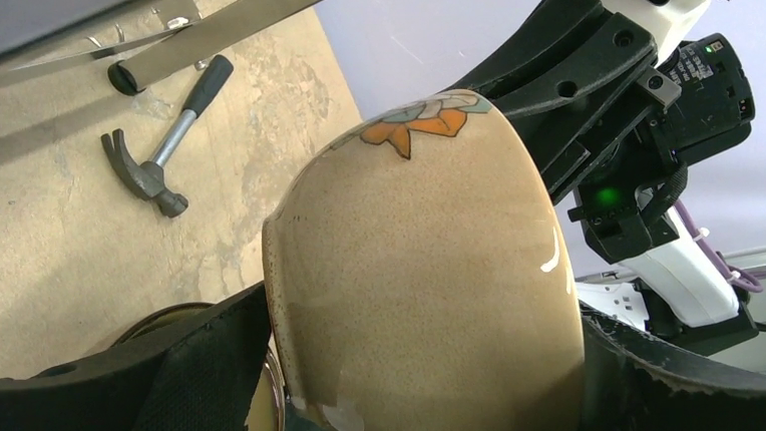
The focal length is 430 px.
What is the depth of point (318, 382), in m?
0.09
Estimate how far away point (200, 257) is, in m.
0.32
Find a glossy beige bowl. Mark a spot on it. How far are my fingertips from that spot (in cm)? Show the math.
Where the fingertips would meet: at (402, 285), depth ≈ 14.8 cm
Glossy beige bowl: at (420, 289), depth ≈ 8.8 cm
Ahead = object depth − fingertip depth = 8.8 − 14.8 = -6.0 cm
Right of the fingertips ≈ 0.7 cm
Down from the fingertips ≈ -0.9 cm
Total distance = √(ahead² + right² + down²) = √((-6.0)² + 0.7² + (-0.9)²) = 6.1 cm
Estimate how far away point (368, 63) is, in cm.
64.8
